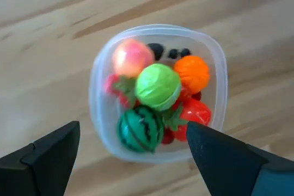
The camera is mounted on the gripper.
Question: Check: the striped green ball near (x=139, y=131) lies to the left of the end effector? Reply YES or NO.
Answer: NO

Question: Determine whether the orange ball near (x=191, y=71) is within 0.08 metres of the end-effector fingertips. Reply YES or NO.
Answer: NO

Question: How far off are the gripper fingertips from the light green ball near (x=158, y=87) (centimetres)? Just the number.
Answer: 8.7

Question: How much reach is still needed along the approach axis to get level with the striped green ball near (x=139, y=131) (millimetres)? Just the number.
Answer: 84

